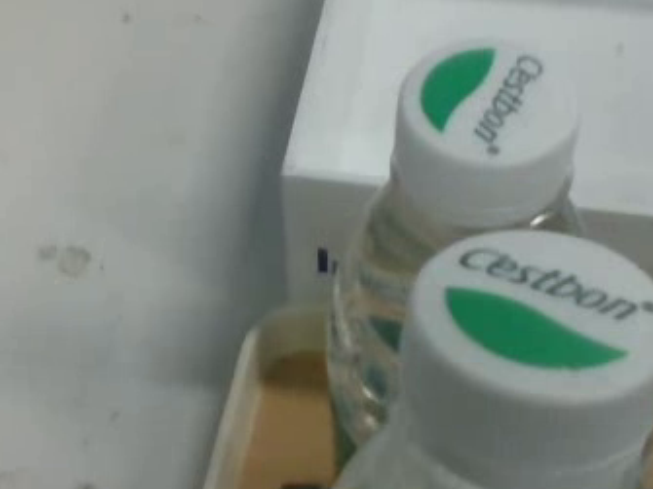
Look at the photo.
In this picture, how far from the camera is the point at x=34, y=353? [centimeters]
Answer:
39.4
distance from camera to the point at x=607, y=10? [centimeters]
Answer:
48.4
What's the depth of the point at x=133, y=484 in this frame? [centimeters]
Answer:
36.4
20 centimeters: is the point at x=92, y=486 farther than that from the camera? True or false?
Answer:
True.
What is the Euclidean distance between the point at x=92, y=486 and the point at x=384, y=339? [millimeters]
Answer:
169
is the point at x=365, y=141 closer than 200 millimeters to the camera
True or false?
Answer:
False.
